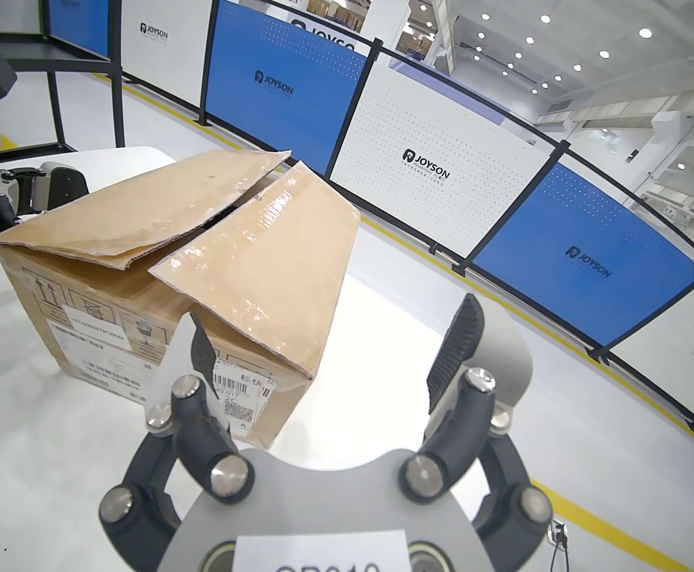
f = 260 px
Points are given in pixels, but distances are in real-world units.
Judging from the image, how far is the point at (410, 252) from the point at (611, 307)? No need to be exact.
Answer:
I get 1.8 m.
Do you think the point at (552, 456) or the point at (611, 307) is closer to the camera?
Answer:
The point at (552, 456) is the nearer one.
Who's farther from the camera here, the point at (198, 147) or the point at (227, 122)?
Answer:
I think the point at (227, 122).
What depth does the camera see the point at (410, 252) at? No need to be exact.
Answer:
That's 2.2 m.
